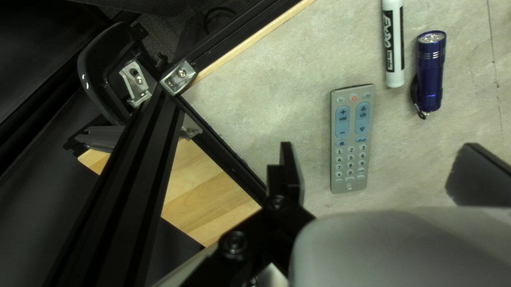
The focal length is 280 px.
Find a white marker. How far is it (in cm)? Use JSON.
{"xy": [394, 47], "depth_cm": 27.9}
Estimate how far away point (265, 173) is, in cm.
38.7
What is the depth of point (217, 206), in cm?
41.9
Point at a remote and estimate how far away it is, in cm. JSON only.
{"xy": [351, 139], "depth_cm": 33.5}
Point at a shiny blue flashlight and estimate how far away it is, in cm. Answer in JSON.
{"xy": [430, 74], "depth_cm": 29.6}
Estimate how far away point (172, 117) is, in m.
0.270
